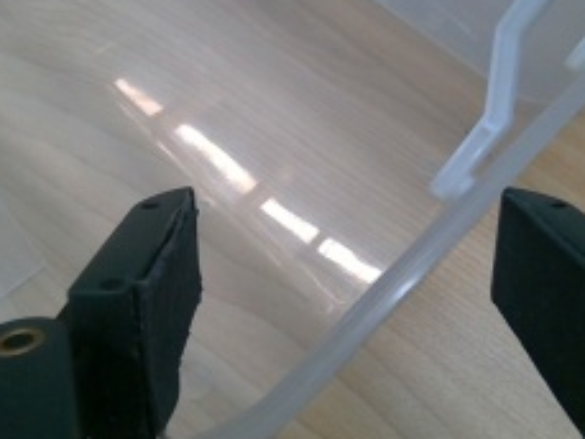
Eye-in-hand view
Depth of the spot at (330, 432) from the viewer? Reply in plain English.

It's roughly 6.9 inches from the lens.

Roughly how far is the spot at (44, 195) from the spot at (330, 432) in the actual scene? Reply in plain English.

That's roughly 5.2 inches.

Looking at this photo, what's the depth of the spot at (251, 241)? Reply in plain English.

8.0 inches from the camera.

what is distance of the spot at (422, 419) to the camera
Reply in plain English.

About 7.0 inches from the camera.

